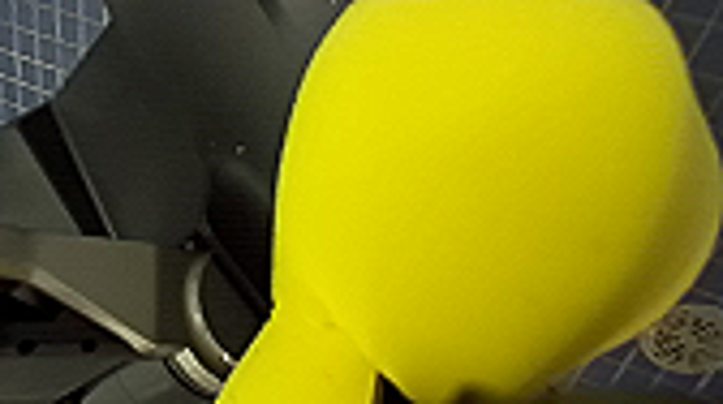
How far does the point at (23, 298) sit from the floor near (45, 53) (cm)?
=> The distance is about 69.7cm.
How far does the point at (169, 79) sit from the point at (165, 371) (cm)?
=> The distance is about 24.4cm.
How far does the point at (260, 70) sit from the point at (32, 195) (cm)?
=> The distance is about 33.6cm.
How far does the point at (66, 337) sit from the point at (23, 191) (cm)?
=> The distance is about 29.3cm.
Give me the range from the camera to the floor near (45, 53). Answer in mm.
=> 706mm or so.
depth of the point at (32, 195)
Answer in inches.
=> Depth: 16.9in.
